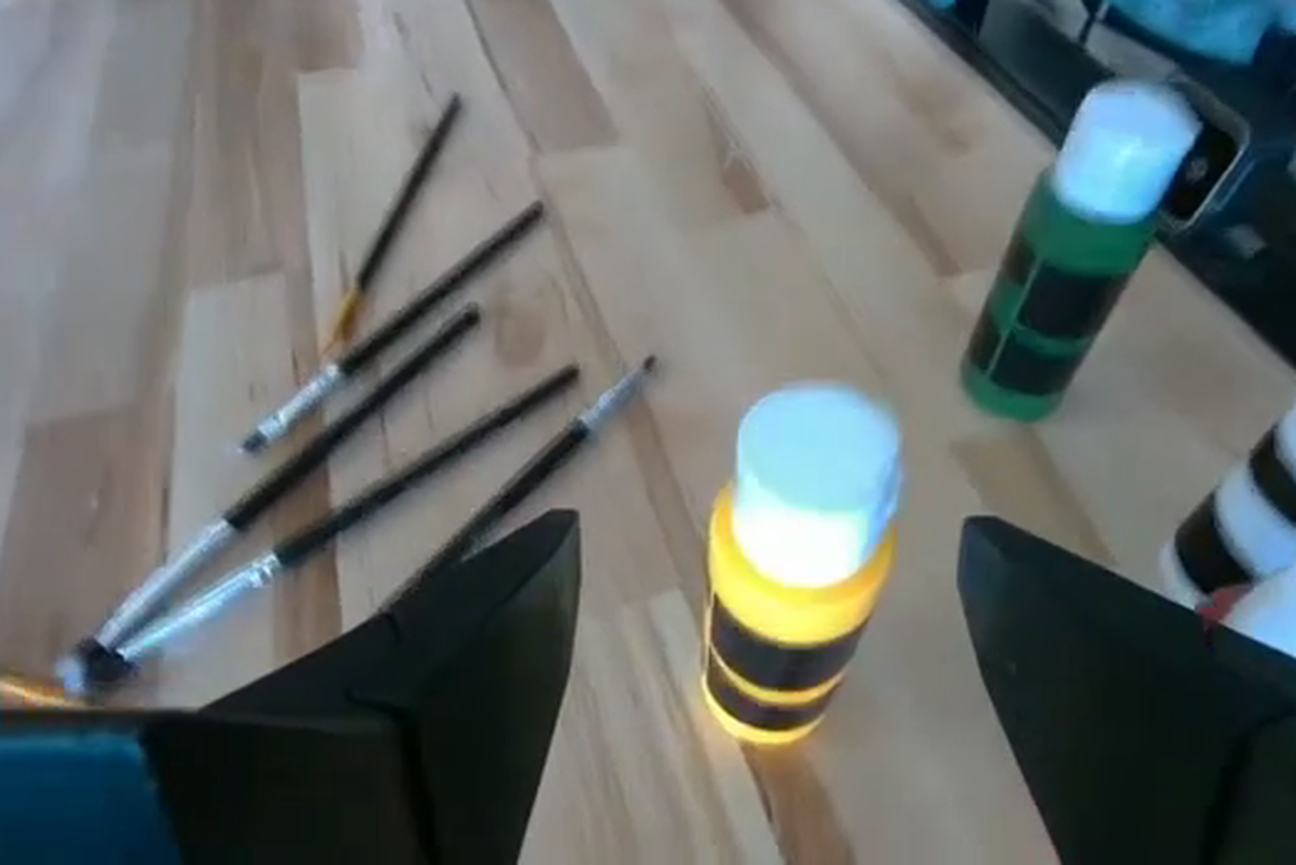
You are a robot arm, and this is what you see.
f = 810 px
How long does the green bottle at 1071,256 measure from end to end? 10.1 cm
Given the yellow paint bottle at 804,568 and the green bottle at 1071,256, return the one closer to the camera. the yellow paint bottle
Edge to edge, how wide is the green bottle at 1071,256? 3.2 cm
What's the 3D distance the yellow paint bottle at 804,568 to the green bottle at 1071,256? 13.0 cm
